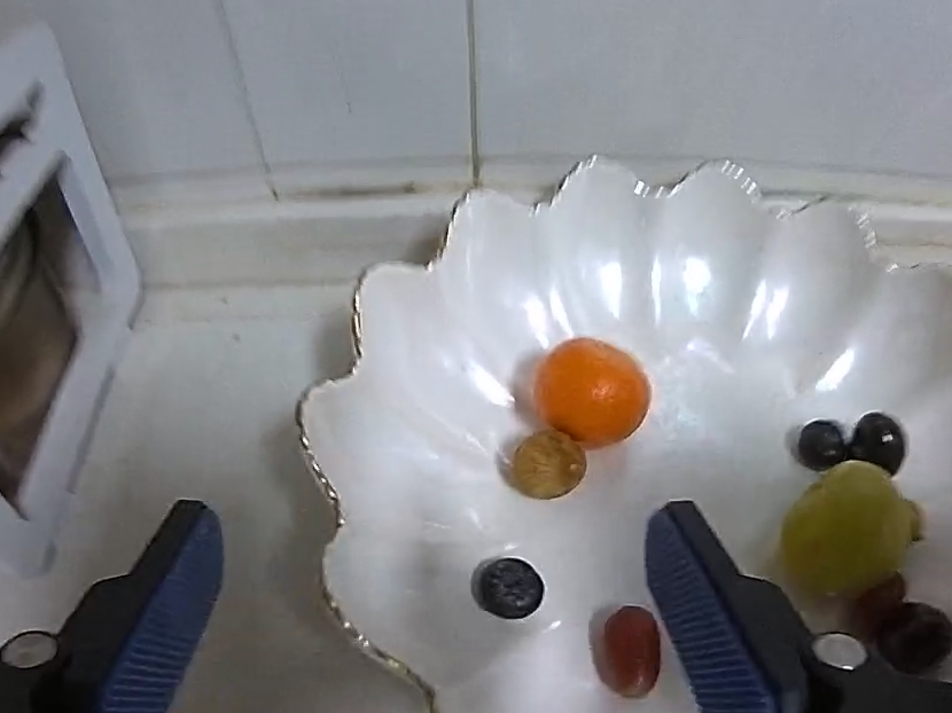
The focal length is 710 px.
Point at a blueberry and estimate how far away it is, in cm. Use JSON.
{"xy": [508, 588], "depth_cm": 22.5}
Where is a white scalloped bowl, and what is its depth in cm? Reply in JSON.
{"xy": [431, 351], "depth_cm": 26.9}
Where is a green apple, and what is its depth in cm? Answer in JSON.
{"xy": [844, 540], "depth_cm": 19.8}
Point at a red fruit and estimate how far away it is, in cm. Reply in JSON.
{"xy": [629, 651], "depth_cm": 20.4}
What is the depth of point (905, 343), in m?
0.266
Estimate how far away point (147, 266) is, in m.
0.366
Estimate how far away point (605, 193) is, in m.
0.306
